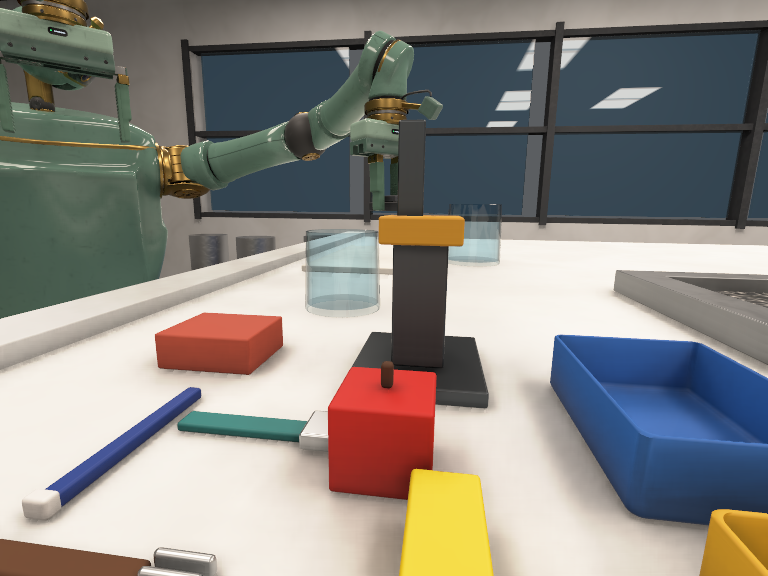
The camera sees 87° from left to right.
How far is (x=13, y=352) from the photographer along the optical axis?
333mm

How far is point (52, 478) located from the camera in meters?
0.197

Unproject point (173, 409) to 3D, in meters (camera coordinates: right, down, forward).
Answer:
(-0.130, 0.075, 0.250)

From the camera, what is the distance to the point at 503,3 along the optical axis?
3.776 m

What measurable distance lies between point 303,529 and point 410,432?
0.059 metres

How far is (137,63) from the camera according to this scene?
14.334 feet

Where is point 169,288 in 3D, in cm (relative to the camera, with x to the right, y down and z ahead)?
(-28.9, 0.1, 54.6)

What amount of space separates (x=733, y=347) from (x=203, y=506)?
0.473m

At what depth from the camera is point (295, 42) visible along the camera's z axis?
4.101m

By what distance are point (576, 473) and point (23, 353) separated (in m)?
0.425

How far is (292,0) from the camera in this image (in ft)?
13.218

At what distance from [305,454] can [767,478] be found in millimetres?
205

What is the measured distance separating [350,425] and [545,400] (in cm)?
16.5

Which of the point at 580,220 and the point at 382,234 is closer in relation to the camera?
the point at 382,234

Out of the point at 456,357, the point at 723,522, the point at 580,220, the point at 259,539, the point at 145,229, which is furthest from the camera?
the point at 580,220

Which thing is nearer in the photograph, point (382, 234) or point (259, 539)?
point (259, 539)

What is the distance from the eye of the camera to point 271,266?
835 mm

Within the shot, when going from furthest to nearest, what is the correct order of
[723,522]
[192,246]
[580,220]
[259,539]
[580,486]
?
1. [580,220]
2. [192,246]
3. [580,486]
4. [259,539]
5. [723,522]

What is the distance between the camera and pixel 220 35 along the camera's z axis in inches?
165.00

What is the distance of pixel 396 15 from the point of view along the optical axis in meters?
3.923

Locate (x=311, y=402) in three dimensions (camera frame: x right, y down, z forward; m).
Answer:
(-0.049, 0.078, 0.276)

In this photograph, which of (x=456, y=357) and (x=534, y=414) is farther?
(x=456, y=357)

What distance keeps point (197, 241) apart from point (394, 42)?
3.272m
